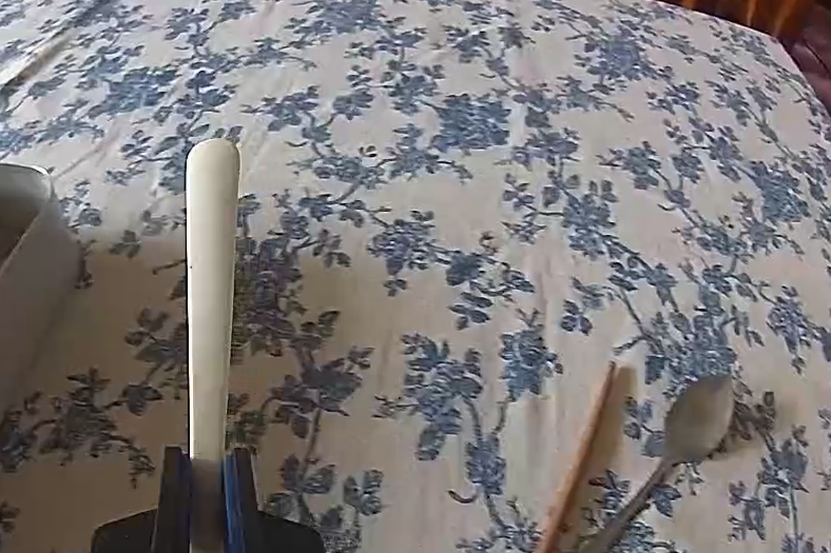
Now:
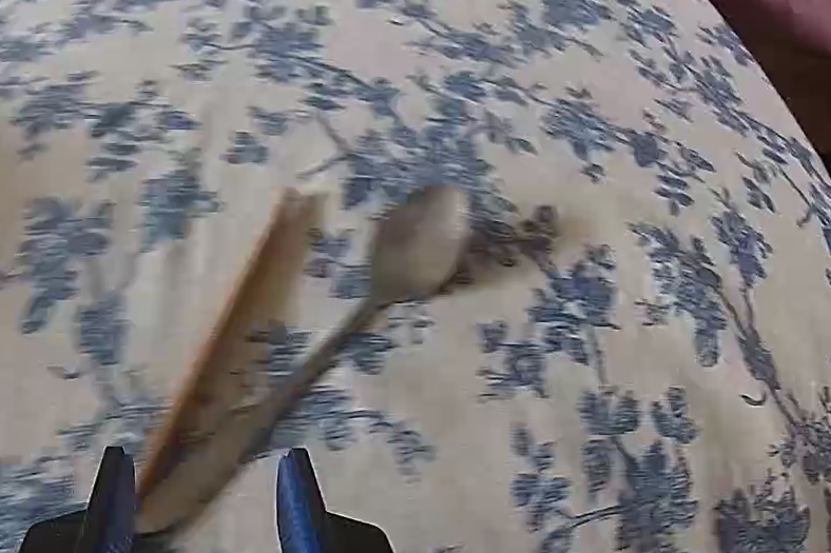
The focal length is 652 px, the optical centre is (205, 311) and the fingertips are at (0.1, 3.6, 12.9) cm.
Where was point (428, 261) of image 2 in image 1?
[711, 437]
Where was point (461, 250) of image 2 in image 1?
[727, 429]
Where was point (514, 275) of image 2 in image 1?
[749, 446]
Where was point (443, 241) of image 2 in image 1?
[722, 424]
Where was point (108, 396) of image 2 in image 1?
[496, 519]
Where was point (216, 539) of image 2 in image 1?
out of view
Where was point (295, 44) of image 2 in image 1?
[594, 219]
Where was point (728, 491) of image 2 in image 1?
out of view
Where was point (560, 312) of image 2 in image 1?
[775, 477]
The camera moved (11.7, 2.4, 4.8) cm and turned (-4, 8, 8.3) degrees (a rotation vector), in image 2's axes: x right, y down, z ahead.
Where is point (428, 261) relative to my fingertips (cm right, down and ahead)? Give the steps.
Same point in image 1: (711, 437)
Lens distortion: too large to triangulate
Depth by eye ≈ 19.4 cm
Right of the camera ≈ 7.0 cm
Down from the camera ≈ -1.5 cm
From the fingertips = (right, down, depth) - fingertips = (7.0, -1.5, 19.4) - (0.1, 3.6, 12.9) = (6.9, -5.1, 6.5) cm
Between the fingers? no
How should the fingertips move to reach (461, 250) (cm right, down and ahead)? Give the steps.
Same point in image 1: (727, 429)
Lens distortion: too large to triangulate
Depth by eye ≈ 19.3 cm
Right of the camera ≈ 8.0 cm
Down from the camera ≈ -1.9 cm
From the fingertips = (right, down, depth) - fingertips = (8.0, -1.9, 19.3) - (0.1, 3.6, 12.9) = (7.9, -5.5, 6.4) cm
Between the fingers? no
